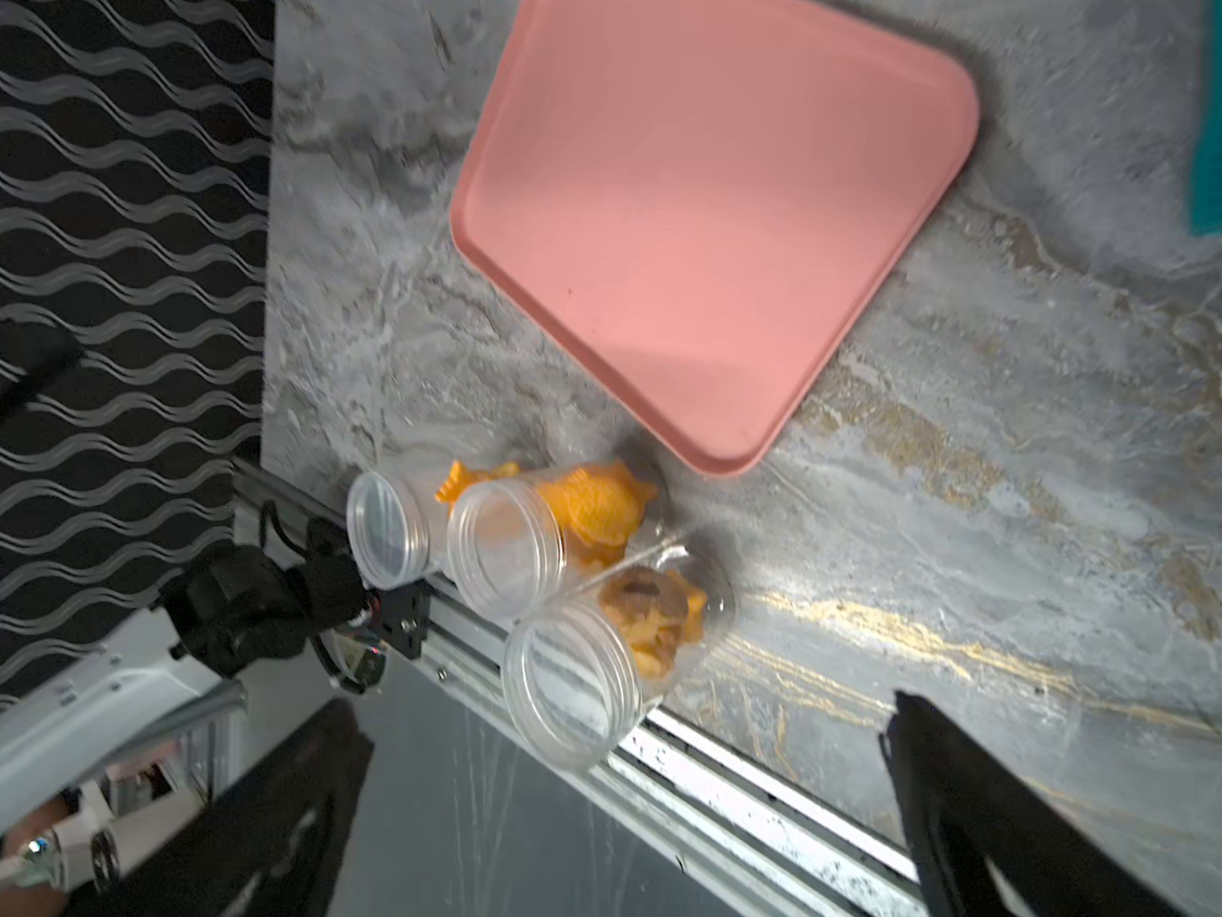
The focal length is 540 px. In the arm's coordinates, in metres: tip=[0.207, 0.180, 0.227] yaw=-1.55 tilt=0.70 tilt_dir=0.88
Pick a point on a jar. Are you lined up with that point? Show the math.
Jar: at (597, 653)
Where the gripper would land if lowered vertically: (859, 520)
Offset right in the image ≈ -0.083 m
Offset up in the image ≈ -0.043 m
Image right, in the arm's axes = (cos(yaw), sin(yaw)) = (cos(-1.55), sin(-1.55)) = (0.021, -1.000)
Image up, in the arm's axes = (-sin(yaw), cos(yaw)) = (1.000, 0.021)
Move = offset right × image right + offset up × image up = -0.083 × (0.021, -1.000) + (-0.043) × (1.000, 0.021) = (-0.045, 0.082) m
New position = tip + move = (0.207, 0.180) + (-0.045, 0.082) = (0.162, 0.262) m
Length of the move = √((-0.045)² + 0.082²) = 0.094 m
Lined up (within 0.02 m)? 0.094 ≥ 0.02, so no
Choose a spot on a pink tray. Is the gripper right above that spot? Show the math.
Pink tray: at (720, 147)
Where the gripper would land if lowered vertically: (859, 520)
Offset right in the image ≈ -0.077 m
Offset up in the image ≈ 0.193 m
Image right, in the arm's axes = (cos(yaw), sin(yaw)) = (cos(-1.55), sin(-1.55)) = (0.021, -1.000)
Image up, in the arm's axes = (-sin(yaw), cos(yaw)) = (1.000, 0.021)
Move = offset right × image right + offset up × image up = -0.077 × (0.021, -1.000) + 0.193 × (1.000, 0.021) = (0.191, 0.081) m
New position = tip + move = (0.207, 0.180) + (0.191, 0.081) = (0.398, 0.261) m
Length of the move = √(0.191² + 0.081²) = 0.207 m
Lined up (within 0.02 m)? 0.207 ≥ 0.02, so no
